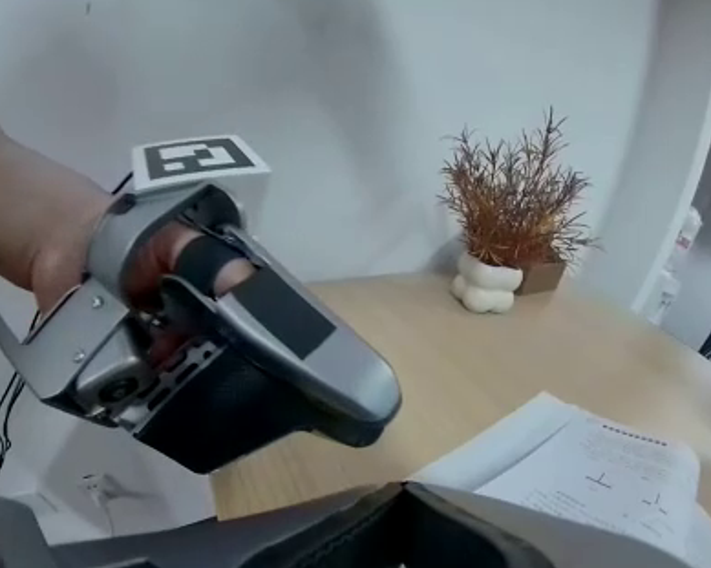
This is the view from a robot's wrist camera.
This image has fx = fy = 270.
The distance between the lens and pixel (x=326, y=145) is 41 centimeters.
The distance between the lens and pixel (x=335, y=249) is 49 centimeters.
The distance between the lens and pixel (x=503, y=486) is 14 centimeters.
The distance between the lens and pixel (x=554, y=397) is 24 centimeters.
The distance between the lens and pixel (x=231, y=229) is 12 centimeters.
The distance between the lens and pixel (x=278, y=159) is 39 centimeters.
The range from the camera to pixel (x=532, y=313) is 45 centimeters.
